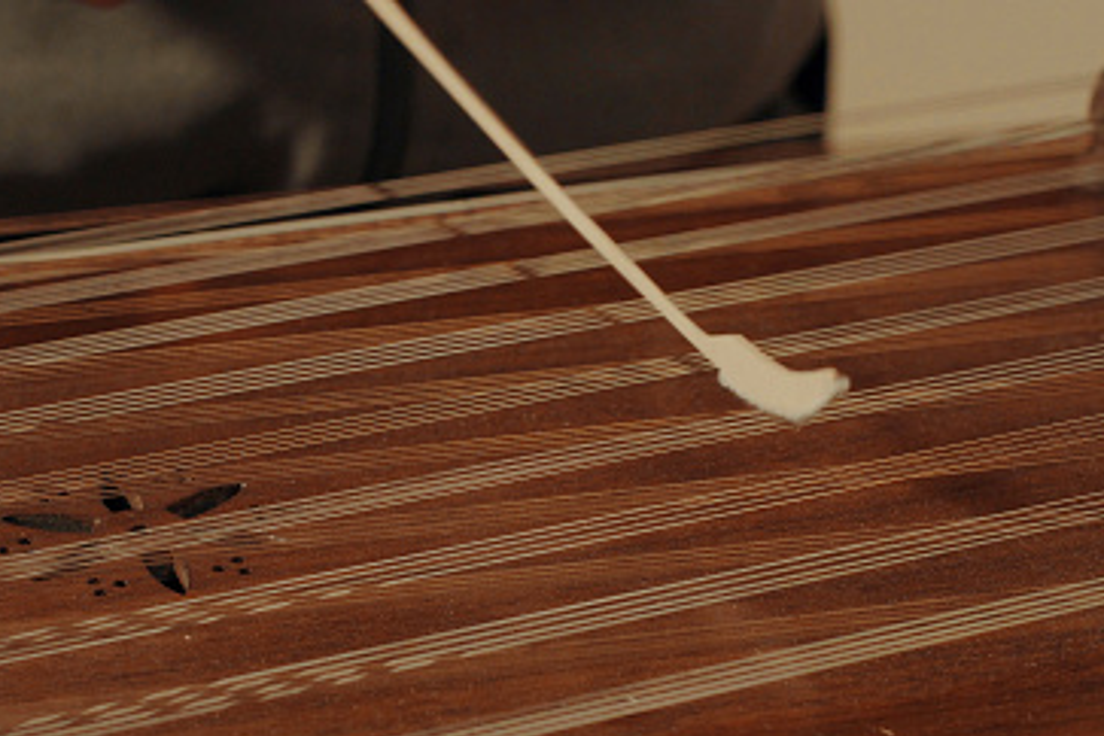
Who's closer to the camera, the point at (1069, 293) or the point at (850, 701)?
The point at (850, 701).
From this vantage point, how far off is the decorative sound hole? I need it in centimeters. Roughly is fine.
58 cm.
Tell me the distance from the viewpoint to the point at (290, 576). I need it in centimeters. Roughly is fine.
57 cm.
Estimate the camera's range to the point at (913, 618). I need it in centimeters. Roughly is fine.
56 cm.
